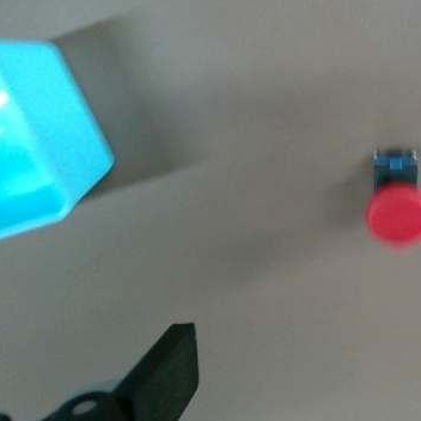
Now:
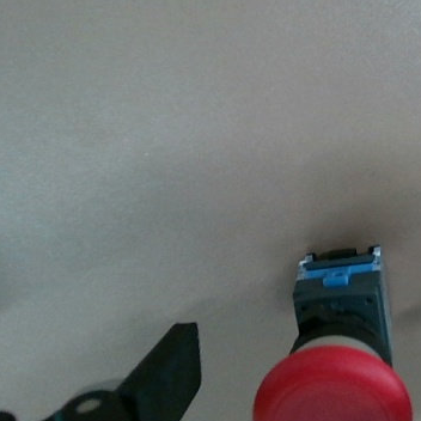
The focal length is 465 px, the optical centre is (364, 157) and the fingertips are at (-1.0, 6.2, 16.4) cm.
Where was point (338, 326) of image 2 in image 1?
[398, 181]
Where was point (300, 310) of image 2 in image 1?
[378, 174]
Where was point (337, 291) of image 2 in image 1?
[397, 172]
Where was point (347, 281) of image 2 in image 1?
[401, 168]
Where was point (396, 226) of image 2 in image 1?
out of view
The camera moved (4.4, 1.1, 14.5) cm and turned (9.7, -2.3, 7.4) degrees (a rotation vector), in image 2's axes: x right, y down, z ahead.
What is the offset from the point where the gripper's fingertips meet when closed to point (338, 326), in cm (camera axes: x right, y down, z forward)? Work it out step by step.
In image 1: (398, 181)
Lens distortion: small
With the camera's turn undone = (398, 181) rotated by (-9.7, 2.3, -7.4) degrees = (426, 255)
Shift in x = 426 − 338 = 88 px
Pixels from centre = 426 − 364 = 62 px
Depth = (focal length × move right − pixels from centre × move ahead) ÷ shift = (465 × 4.4 − 62 × 14.5) ÷ 88 = (2046 − 899) ÷ 88 = 1147 ÷ 88 = 13.0 cm
Right of the camera = (x − centre x) × depth ÷ focal length = (338 − 364) × 13.0 ÷ 465 = -0.7 cm
Down from the camera = (y − centre y) × depth ÷ focal length = (326 − 157) × 13.0 ÷ 465 = 4.7 cm
From the fingertips = (right, down, depth) − fingertips = (-0.7, 4.7, 13.0) − (-1.0, 6.2, 16.4) = (0.3, -1.5, -3.4) cm
Between the fingers? maybe
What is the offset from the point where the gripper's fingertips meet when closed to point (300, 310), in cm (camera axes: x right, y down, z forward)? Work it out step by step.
In image 1: (378, 174)
Lens distortion: small
With the camera's turn undone = (378, 174) rotated by (-9.7, 2.3, -7.4) degrees = (404, 251)
Shift in x = 404 − 300 = 104 px
Pixels from centre = 404 − 364 = 40 px
Depth = (focal length × move right − pixels from centre × move ahead) ÷ shift = (465 × 4.4 − 40 × 14.5) ÷ 104 = (2046 − 580) ÷ 104 = 1466 ÷ 104 = 14.1 cm
Right of the camera = (x − centre x) × depth ÷ focal length = (300 − 364) × 14.1 ÷ 465 = -1.9 cm
Down from the camera = (y − centre y) × depth ÷ focal length = (310 − 157) × 14.1 ÷ 465 = 4.6 cm
From the fingertips = (right, down, depth) − fingertips = (-1.9, 4.6, 14.1) − (-1.0, 6.2, 16.4) = (-0.9, -1.6, -2.3) cm
Between the fingers? maybe
